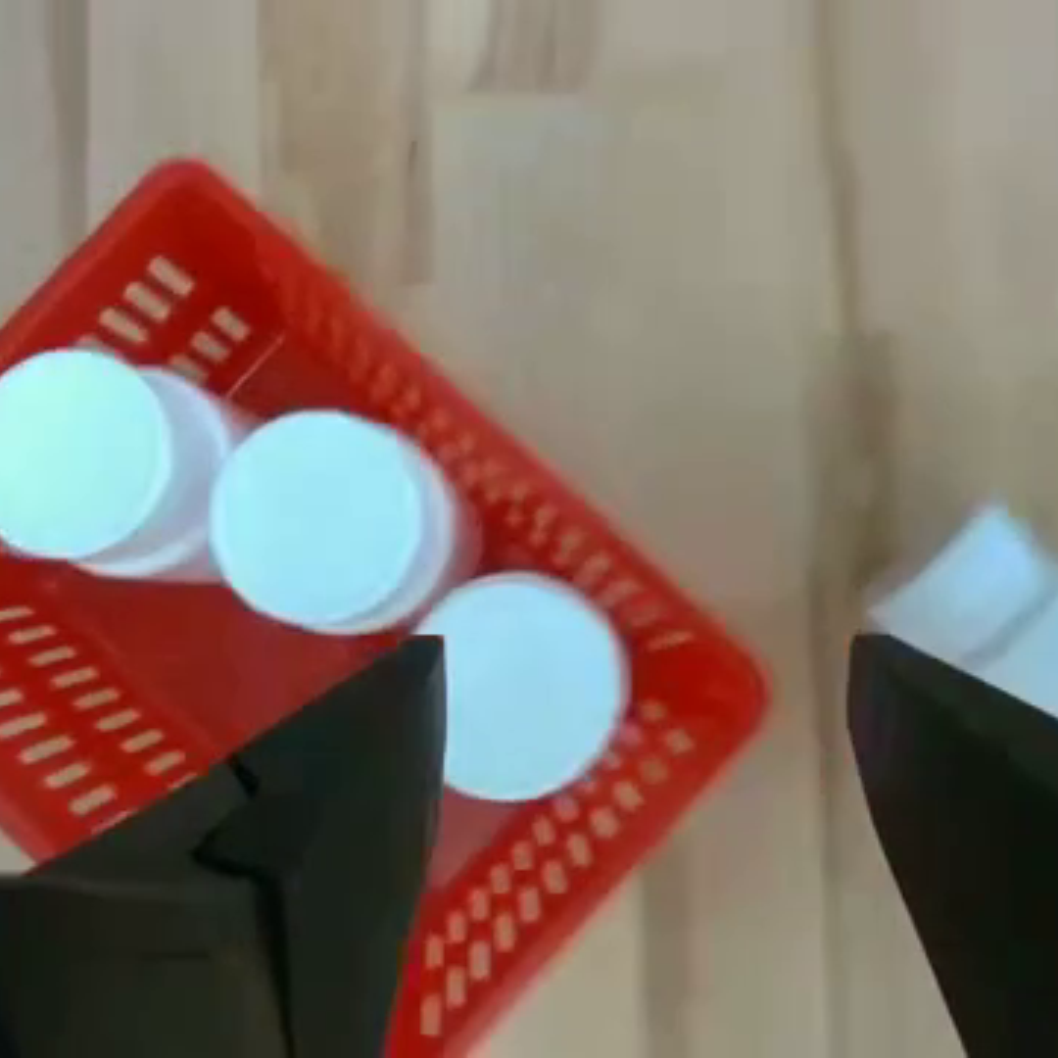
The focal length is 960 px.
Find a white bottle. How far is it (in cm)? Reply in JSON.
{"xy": [98, 436], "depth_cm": 15.9}
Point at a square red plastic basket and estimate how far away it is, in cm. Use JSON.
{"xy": [72, 686], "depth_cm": 20.9}
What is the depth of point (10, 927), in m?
0.04
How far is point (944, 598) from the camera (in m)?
0.19
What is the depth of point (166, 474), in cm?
15.8
